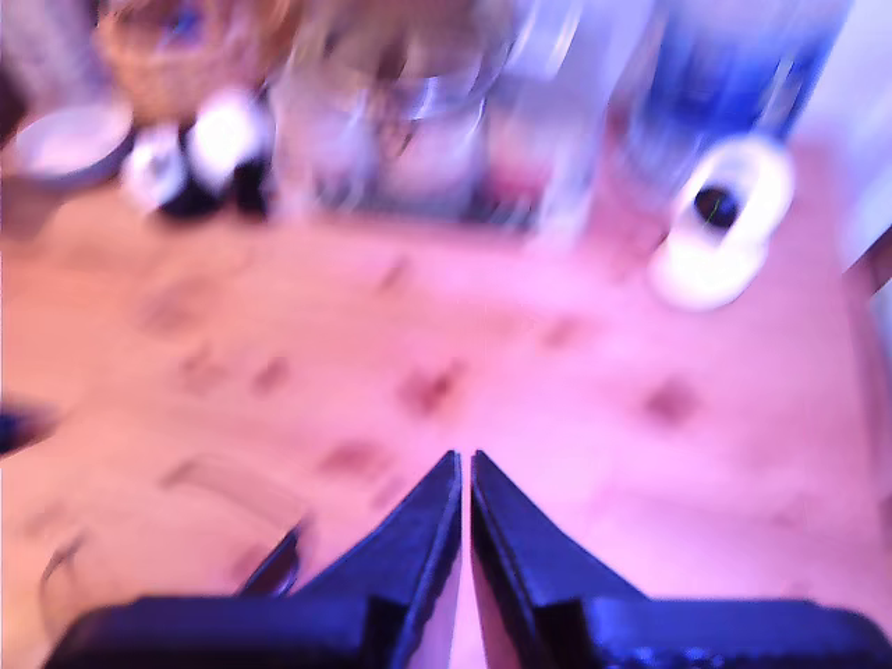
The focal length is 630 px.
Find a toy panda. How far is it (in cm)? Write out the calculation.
Position in the image: (184, 170)
Endpoints: (131, 154), (271, 154)
Size in pixels = 271 - 131 = 140 px
True size ≈ 13.8 cm
Depth = focal length × true size / size in pixels = 630 × 13.8 / 140 = 62.1 cm
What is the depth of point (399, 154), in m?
0.566
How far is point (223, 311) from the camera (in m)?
0.576
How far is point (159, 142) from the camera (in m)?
0.634
